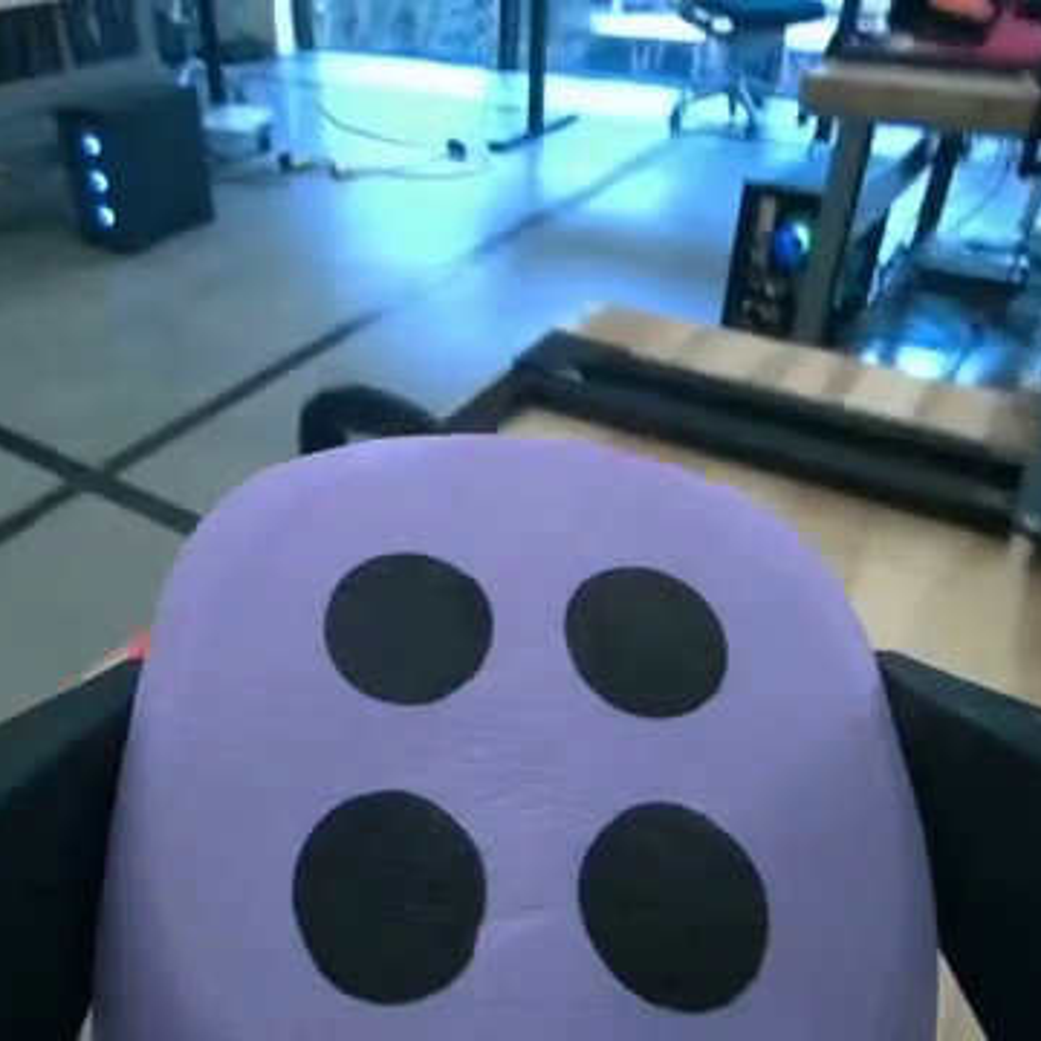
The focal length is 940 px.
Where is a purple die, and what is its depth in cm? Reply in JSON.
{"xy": [516, 811], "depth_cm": 8.5}
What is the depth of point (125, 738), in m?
0.091
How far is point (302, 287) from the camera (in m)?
3.126
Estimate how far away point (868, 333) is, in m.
2.224
